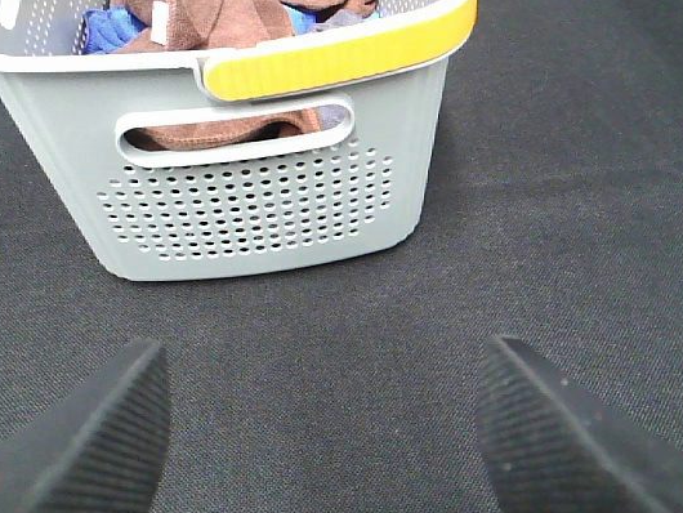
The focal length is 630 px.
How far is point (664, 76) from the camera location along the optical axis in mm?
556

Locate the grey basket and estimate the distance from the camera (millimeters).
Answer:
(258,214), 379 millimeters

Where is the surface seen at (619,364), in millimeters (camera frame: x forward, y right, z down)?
(395, 166, 64)

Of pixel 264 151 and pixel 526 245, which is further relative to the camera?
pixel 526 245

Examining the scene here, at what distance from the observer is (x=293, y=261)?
1.390ft

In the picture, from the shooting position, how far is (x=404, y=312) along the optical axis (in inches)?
16.51

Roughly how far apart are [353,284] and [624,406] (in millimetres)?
176

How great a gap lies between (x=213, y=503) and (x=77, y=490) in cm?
29.1

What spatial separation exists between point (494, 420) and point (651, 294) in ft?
1.16

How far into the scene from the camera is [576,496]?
8.6 centimetres

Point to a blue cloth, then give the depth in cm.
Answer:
(106, 30), 47.9 cm

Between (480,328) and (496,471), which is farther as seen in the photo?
(480,328)

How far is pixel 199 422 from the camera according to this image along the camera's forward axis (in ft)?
1.24

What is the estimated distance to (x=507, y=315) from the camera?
0.42 metres

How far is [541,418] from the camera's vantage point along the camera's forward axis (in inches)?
3.76

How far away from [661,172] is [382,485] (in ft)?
1.04

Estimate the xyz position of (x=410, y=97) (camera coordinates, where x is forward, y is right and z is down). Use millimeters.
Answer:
(333, 36, -84)

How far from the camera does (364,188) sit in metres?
0.38
